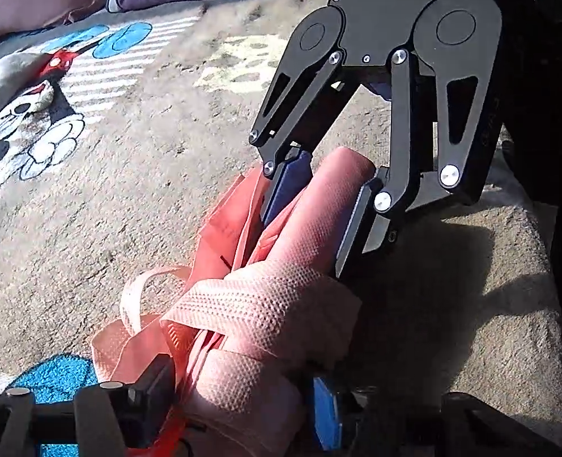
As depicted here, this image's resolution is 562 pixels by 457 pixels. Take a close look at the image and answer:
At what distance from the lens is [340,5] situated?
19.8cm

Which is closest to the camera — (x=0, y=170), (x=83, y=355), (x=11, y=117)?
(x=83, y=355)

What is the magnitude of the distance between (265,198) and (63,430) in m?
0.14

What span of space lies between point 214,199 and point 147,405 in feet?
0.56

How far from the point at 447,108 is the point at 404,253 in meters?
0.10

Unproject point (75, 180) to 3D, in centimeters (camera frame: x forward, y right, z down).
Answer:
(29.3, -15.4, -3.9)

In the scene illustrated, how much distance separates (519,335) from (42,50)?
0.70 meters

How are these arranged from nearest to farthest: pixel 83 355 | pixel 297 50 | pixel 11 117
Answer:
1. pixel 83 355
2. pixel 297 50
3. pixel 11 117

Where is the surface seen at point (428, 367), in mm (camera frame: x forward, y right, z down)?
(175, 67, 60)

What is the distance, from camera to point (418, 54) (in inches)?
6.08

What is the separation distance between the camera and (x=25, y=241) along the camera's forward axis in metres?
0.25

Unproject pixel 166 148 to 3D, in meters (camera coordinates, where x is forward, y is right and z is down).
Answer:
(0.302, -0.084, -0.060)

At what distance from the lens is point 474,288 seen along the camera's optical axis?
20.3 centimetres

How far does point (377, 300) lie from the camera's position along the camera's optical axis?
203 mm

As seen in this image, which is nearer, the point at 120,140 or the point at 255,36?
the point at 120,140

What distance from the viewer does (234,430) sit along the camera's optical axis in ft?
0.38

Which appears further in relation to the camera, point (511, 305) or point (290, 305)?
point (511, 305)

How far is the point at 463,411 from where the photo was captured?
0.09m

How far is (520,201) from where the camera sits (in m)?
0.25

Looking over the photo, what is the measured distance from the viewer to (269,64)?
38.2 centimetres

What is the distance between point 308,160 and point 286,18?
14.18 inches

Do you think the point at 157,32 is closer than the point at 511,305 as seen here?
No

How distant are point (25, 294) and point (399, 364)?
0.683 ft
